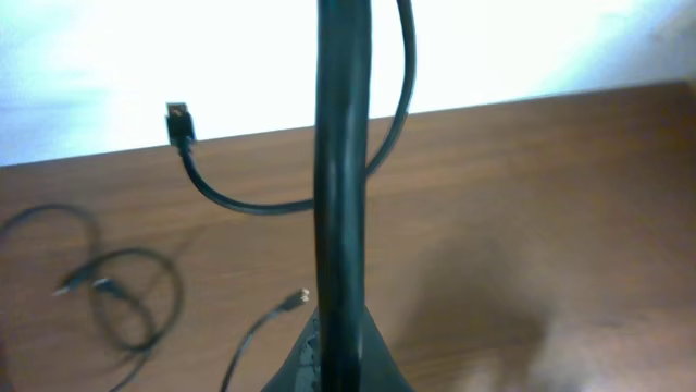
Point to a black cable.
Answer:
(388, 146)

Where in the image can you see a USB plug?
(178, 123)

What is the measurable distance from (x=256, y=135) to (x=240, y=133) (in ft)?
0.083

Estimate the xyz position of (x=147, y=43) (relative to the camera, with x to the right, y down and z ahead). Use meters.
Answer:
(-0.233, -0.178, 0.404)

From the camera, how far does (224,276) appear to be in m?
0.506

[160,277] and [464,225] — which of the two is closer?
[160,277]

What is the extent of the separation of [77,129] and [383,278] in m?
0.491

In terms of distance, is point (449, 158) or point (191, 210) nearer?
point (191, 210)

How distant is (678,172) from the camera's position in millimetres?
663

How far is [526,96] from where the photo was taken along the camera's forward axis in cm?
68.9

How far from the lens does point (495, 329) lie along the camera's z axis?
0.511m

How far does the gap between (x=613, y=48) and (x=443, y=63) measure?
32.5 cm

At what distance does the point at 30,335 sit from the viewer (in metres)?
0.451

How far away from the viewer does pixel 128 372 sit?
0.445m

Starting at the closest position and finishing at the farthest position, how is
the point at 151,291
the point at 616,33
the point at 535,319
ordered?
the point at 151,291, the point at 535,319, the point at 616,33

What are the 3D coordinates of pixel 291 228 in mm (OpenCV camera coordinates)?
(-88, 48, 544)

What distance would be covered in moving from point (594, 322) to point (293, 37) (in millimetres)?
596

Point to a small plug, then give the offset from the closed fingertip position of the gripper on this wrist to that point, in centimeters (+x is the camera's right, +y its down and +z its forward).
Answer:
[296, 298], offset (-7.4, 11.1, 40.7)

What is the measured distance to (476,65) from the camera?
22.51 inches

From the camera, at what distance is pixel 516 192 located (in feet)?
1.998
